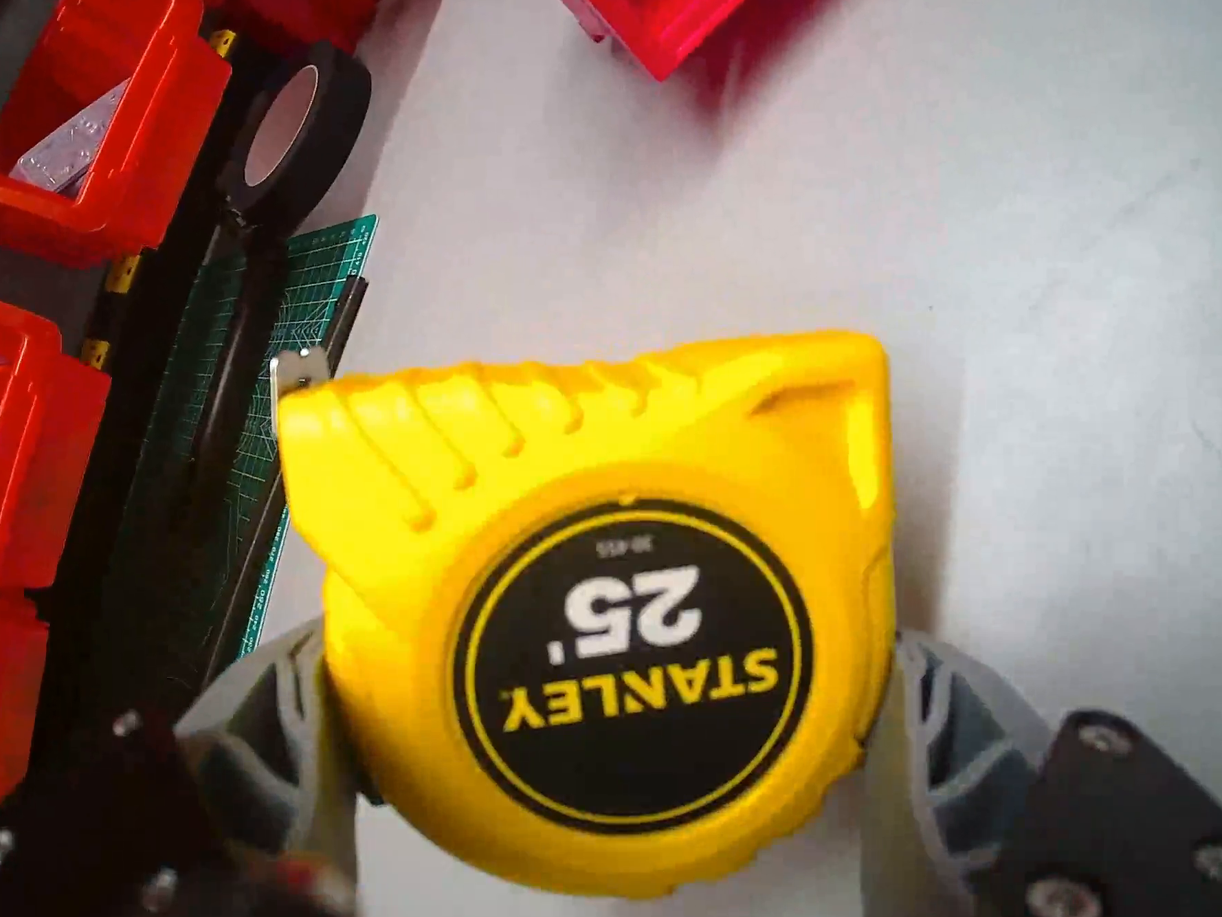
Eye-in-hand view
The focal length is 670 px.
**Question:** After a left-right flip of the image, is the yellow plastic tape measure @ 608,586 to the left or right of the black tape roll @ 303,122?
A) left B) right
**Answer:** A) left

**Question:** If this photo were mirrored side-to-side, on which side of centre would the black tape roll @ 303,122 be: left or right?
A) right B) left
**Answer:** A) right

